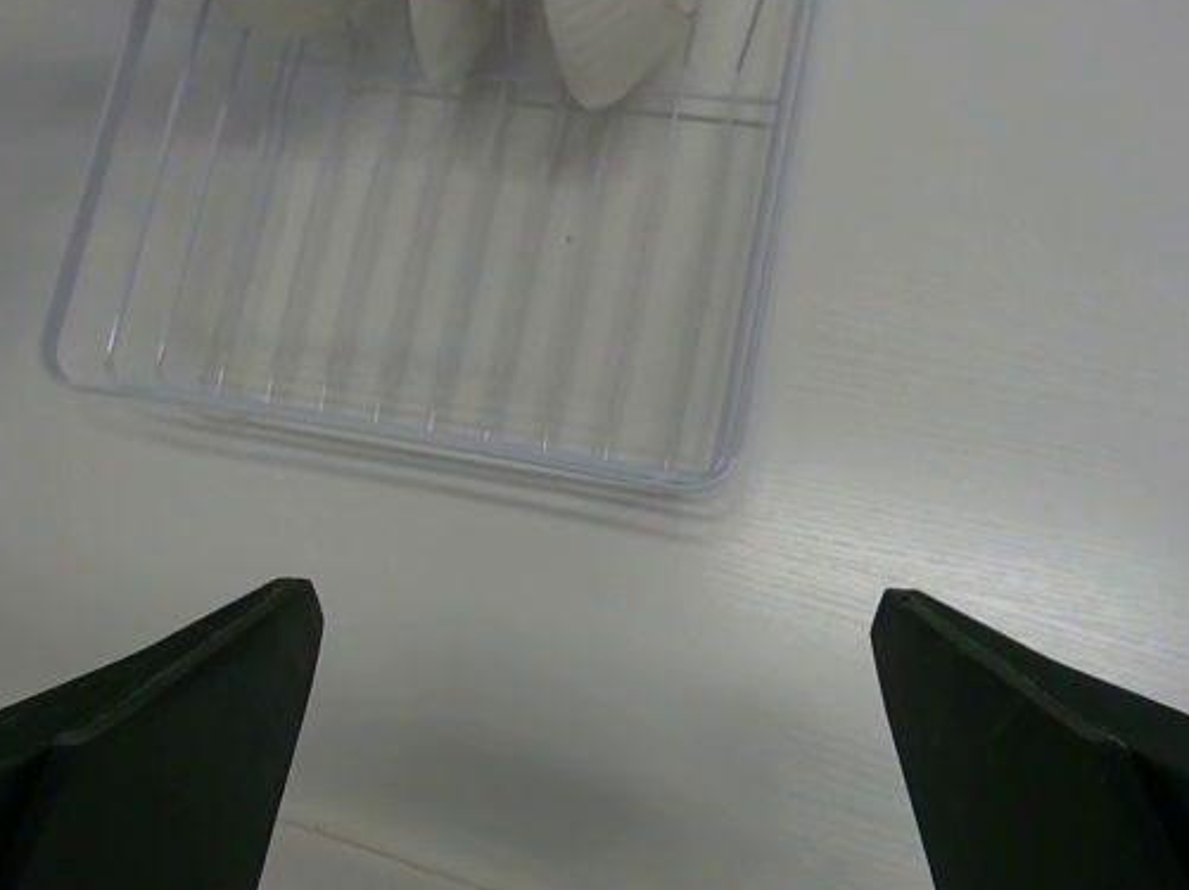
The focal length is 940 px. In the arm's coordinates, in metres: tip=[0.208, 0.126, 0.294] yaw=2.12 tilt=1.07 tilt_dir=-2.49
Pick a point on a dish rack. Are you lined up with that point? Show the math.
Dish rack: at (490, 271)
Spot straight below the gripper: (717, 646)
Error right in the image: about -0.111 m
Error up in the image: about 0.196 m
Image right, in the arm's axes = (cos(yaw), sin(yaw)) = (cos(2.12), sin(2.12)) = (-0.522, 0.853)
Image up, in the arm's axes = (-sin(yaw), cos(yaw)) = (-0.853, -0.522)
Move = error right * image right + error up * image up = -0.111 * (-0.522, 0.853) + 0.196 * (-0.853, -0.522) = (-0.109, -0.197) m
Target = tip + move = (0.208, 0.126) + (-0.109, -0.197) = (0.099, -0.071) m
Distance to move = sqrt((-0.109)^2 + (-0.197)^2) = 0.225 m
Lined up (within 0.02 m)? 0.225 >= 0.02, so no
